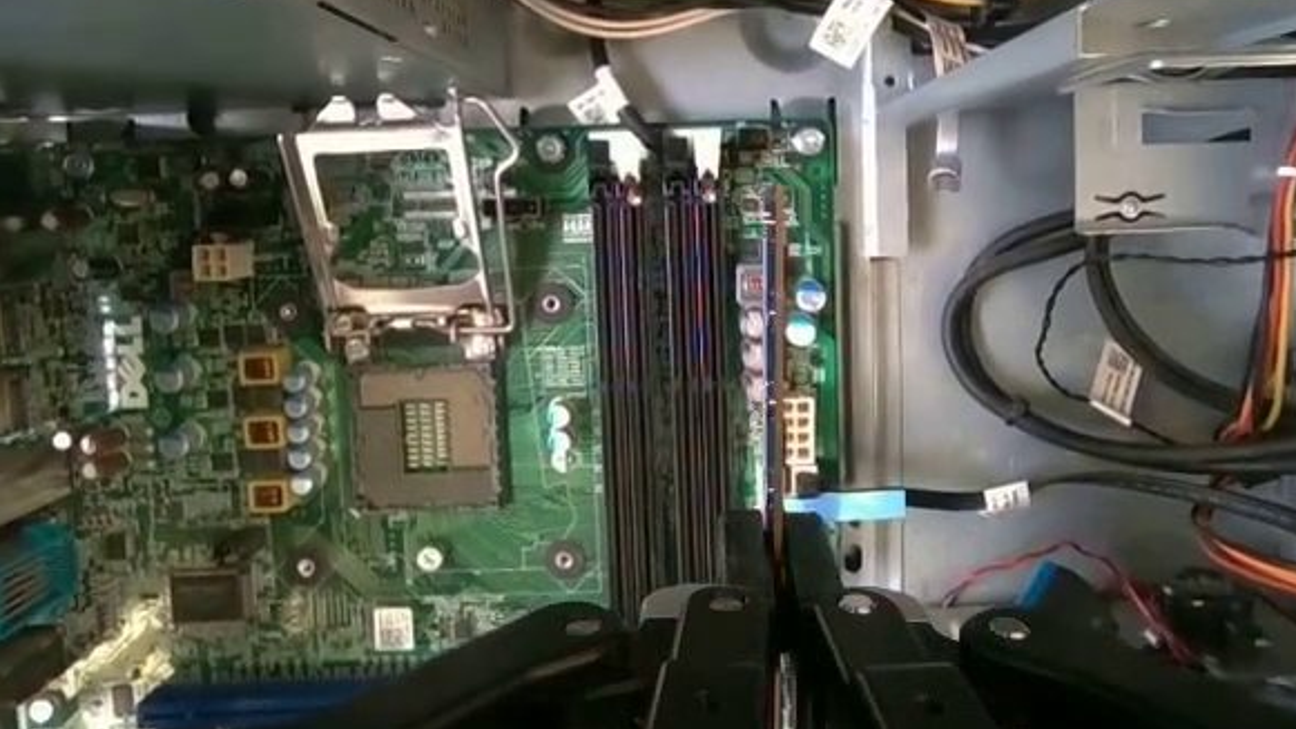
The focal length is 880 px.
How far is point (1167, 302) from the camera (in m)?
0.26
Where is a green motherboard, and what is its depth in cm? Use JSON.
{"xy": [291, 511], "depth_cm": 25.4}
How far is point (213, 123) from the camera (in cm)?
25.1
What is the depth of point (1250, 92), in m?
0.20
